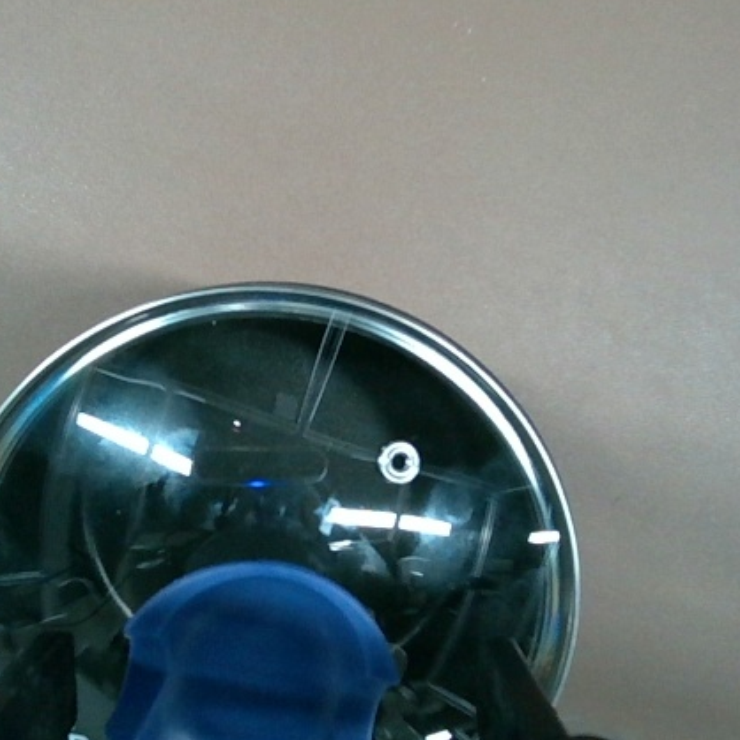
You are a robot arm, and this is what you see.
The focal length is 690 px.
Is the lid located at <292, 425> beyond where the jaws end up after a 120 millimeters advance along their pointing direction?
No

Is the lid located at <292, 425> within 43 millimeters of the gripper's line of approach?
No

